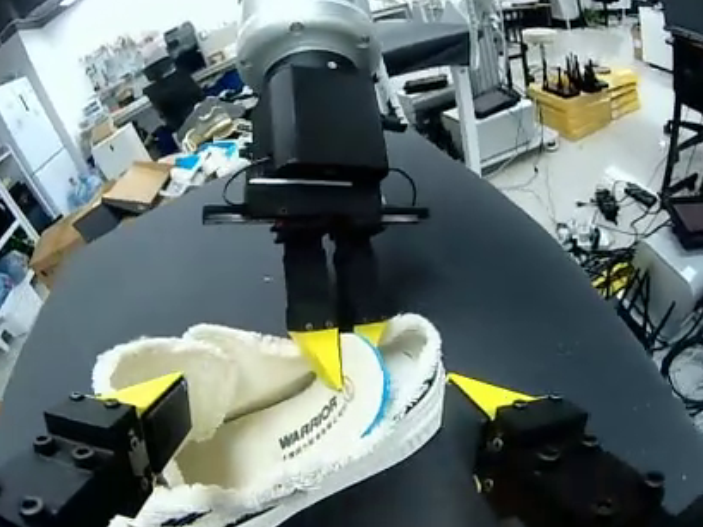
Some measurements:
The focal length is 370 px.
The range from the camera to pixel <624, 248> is 1104 mm.
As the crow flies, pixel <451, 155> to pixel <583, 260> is 863 mm.
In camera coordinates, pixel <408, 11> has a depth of 3354 mm.
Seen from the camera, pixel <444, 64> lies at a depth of 1136 mm.
